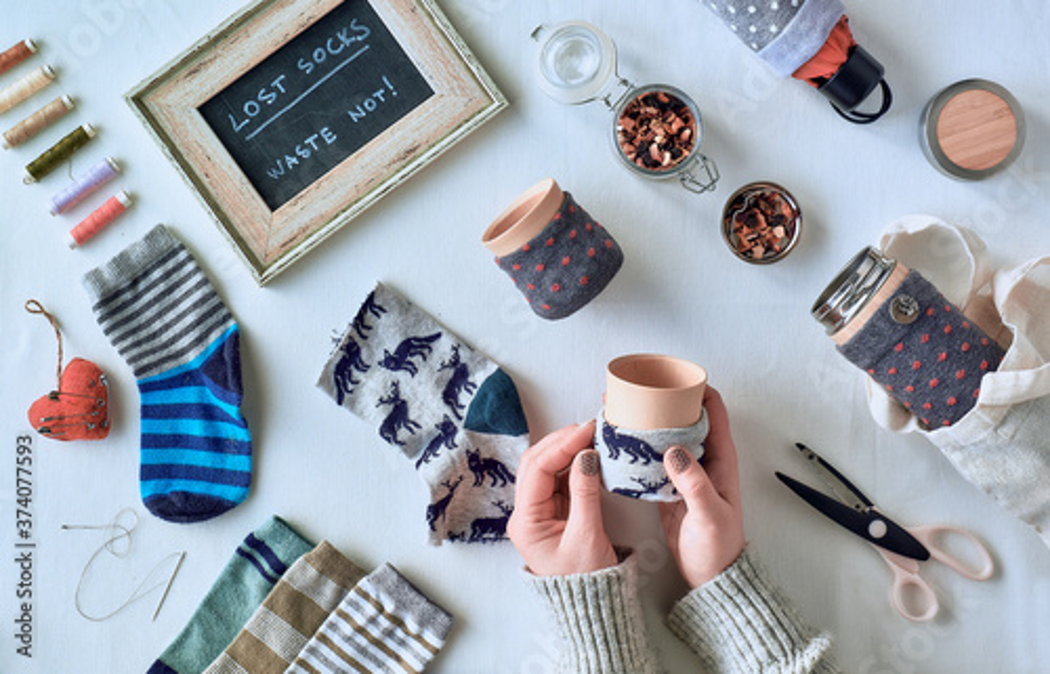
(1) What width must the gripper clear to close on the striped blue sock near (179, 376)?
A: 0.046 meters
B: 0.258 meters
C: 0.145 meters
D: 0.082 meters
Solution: D
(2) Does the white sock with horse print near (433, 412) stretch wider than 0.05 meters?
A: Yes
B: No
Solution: A
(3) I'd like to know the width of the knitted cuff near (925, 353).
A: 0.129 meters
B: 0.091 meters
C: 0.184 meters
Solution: B
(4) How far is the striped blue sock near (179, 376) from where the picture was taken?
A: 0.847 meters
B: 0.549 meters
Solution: A
